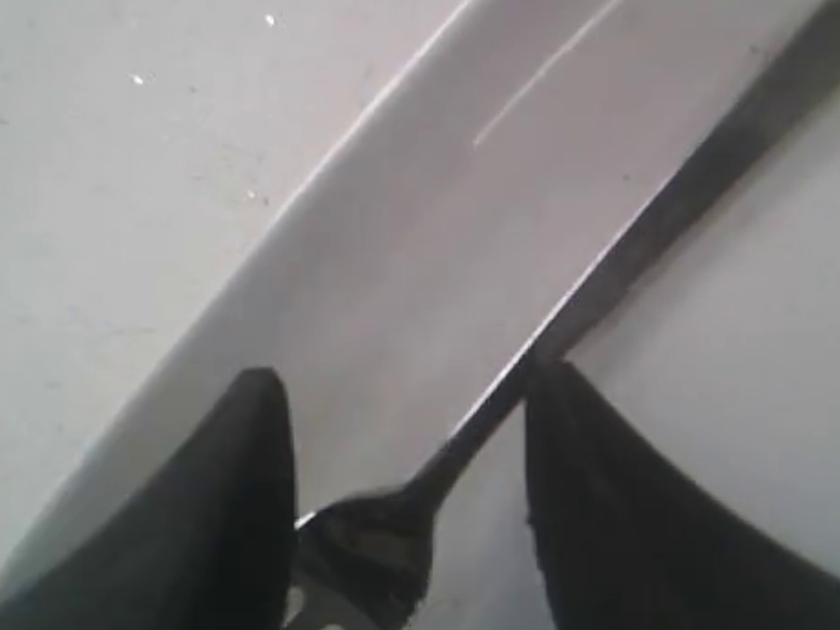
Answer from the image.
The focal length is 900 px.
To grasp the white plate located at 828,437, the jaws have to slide right.
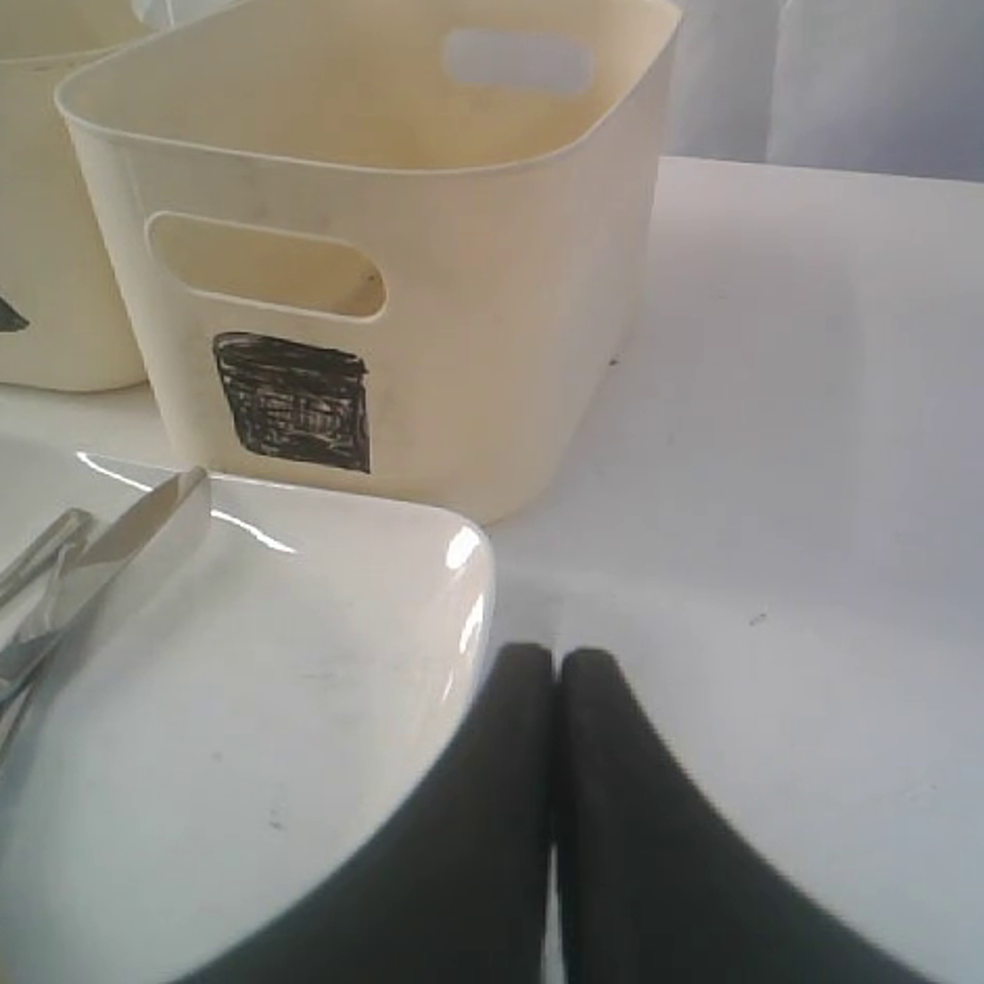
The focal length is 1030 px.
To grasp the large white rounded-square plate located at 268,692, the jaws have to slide left.
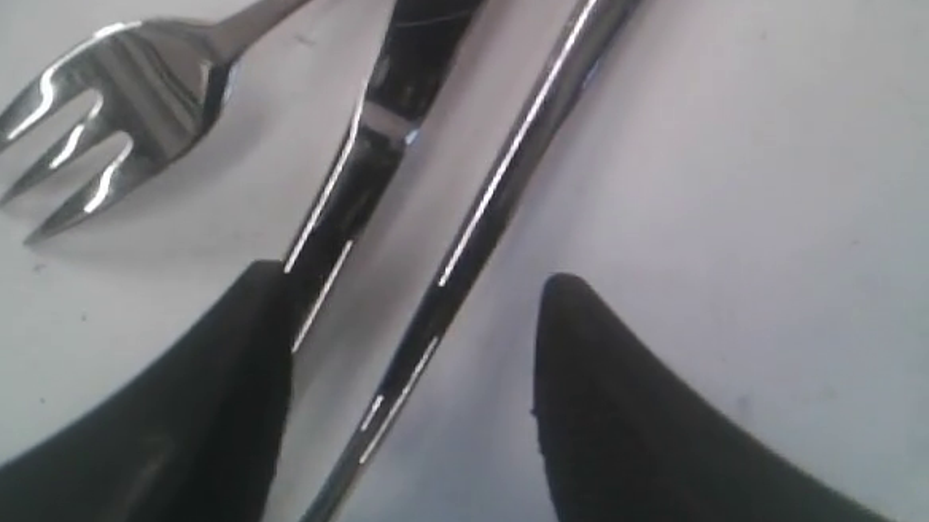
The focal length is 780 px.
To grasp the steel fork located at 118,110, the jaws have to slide left.
